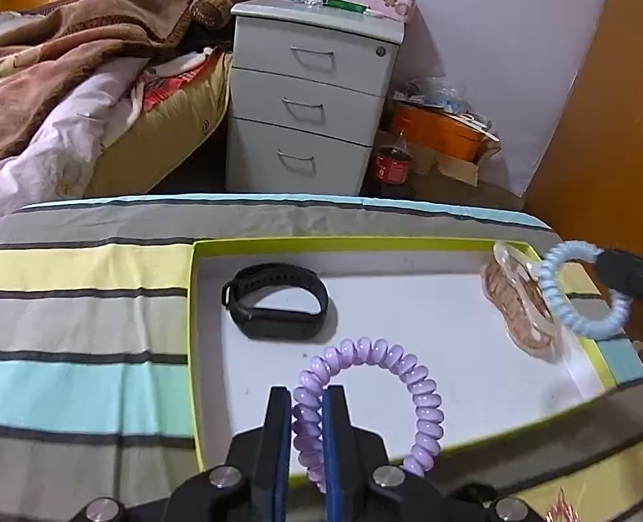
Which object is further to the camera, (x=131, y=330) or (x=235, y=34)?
(x=235, y=34)

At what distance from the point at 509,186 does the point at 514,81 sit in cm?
42.2

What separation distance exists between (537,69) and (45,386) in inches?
59.20

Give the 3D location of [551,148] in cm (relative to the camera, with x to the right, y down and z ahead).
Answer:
(82.3, -41.7, 123.0)

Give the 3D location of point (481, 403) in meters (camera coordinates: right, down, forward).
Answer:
(0.104, 0.090, 0.232)

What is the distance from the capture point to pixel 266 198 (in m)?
0.347

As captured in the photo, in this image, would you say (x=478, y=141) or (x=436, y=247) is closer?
(x=436, y=247)

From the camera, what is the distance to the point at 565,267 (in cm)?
37.2

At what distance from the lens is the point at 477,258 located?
318mm

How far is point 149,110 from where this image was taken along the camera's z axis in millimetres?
730

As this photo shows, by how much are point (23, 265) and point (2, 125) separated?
49.0 centimetres

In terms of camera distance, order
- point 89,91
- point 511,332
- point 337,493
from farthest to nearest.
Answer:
point 89,91
point 511,332
point 337,493

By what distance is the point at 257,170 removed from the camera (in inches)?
43.08

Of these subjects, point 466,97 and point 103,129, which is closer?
point 103,129

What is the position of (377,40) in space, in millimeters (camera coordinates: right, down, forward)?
(130, -503, 807)

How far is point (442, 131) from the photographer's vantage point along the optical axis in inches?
45.05

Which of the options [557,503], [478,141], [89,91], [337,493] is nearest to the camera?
[337,493]

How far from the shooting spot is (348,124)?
0.961 m

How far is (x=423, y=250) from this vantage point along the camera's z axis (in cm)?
29.9

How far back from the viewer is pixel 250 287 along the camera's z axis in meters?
0.257

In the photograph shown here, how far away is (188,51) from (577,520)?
3.777ft

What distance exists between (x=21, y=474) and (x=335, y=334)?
20.8 centimetres

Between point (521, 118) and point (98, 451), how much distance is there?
4.934ft
